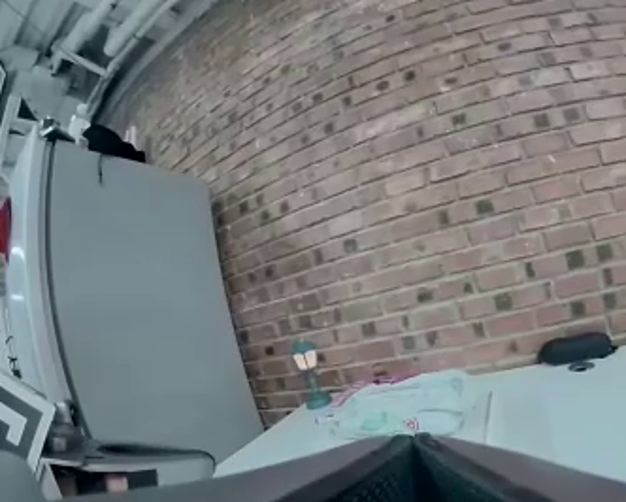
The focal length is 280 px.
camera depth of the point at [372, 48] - 78.7 centimeters
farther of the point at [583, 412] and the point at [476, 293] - the point at [476, 293]
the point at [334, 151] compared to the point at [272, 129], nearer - the point at [334, 151]
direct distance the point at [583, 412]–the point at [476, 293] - 36.6 centimeters
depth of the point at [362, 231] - 75.9 centimeters
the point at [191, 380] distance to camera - 73.9 centimeters
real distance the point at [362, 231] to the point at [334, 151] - 24.9 centimeters
